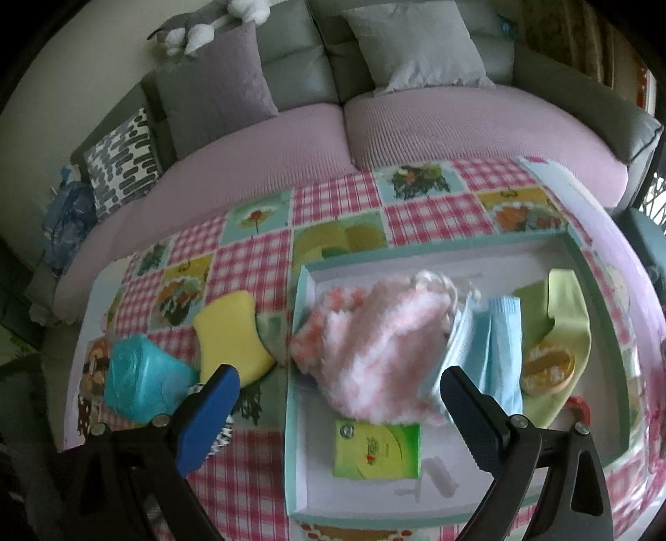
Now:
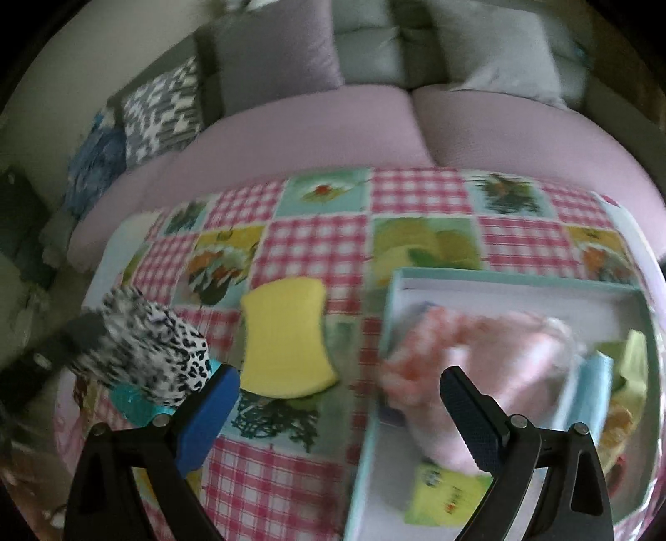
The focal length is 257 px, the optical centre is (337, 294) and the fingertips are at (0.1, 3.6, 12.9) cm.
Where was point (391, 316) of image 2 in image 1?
[300, 303]
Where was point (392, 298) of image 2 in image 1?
[299, 288]
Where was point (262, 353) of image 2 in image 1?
[214, 354]
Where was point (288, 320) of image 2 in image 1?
[228, 322]
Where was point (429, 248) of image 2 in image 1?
[340, 243]
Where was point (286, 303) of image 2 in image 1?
[228, 312]
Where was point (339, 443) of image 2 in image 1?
[278, 414]
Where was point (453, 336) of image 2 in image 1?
[349, 308]
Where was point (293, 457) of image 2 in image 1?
[246, 431]
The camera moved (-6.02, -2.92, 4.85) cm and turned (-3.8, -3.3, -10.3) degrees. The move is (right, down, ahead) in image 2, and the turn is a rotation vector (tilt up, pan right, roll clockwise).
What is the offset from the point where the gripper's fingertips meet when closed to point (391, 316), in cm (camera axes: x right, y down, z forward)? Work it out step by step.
In image 1: (300, 303)
Lens distortion: small
Without the rotation = (300, 303) rotated by (3.8, 3.3, 10.3) degrees = (315, 281)
Disparity in x = 315 - 391 = -76 px
Pixels from centre = 315 - 337 = -22 px
Depth = (focal length * move right - pixels from centre * move ahead) / disparity = (257 * (-6.02) - (-22) * 4.85) / (-76) = (-1547.14 - (-106.7)) / (-76) = -1440.44 / (-76) = 19.0 cm
Right of the camera = (x - centre x) * depth / focal length = (391 - 337) * 19.0 / 257 = 4.0 cm
Down from the camera = (y - centre y) * depth / focal length = (316 - 294) * 19.0 / 257 = 1.6 cm
Offset = (right, down, depth) - fingertips = (4.0, 1.6, 19.0) - (0.1, 3.6, 12.9) = (3.9, -2.0, 6.1) cm
Would closing now pinch that exact spot? no
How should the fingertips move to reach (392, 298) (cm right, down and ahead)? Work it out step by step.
In image 1: (299, 288)
Lens distortion: small
Without the rotation = (299, 288) rotated by (3.8, 3.3, 10.3) degrees = (317, 266)
Disparity in x = 317 - 392 = -75 px
Pixels from centre = 317 - 337 = -20 px
Depth = (focal length * move right - pixels from centre * move ahead) / disparity = (257 * (-6.02) - (-20) * 4.85) / (-75) = (-1547.14 - (-97)) / (-75) = -1450.14 / (-75) = 19.3 cm
Right of the camera = (x - centre x) * depth / focal length = (392 - 337) * 19.3 / 257 = 4.1 cm
Down from the camera = (y - centre y) * depth / focal length = (298 - 294) * 19.3 / 257 = 0.3 cm
Offset = (right, down, depth) - fingertips = (4.1, 0.3, 19.3) - (0.1, 3.6, 12.9) = (4.0, -3.3, 6.4) cm
Would closing now pinch that exact spot? no
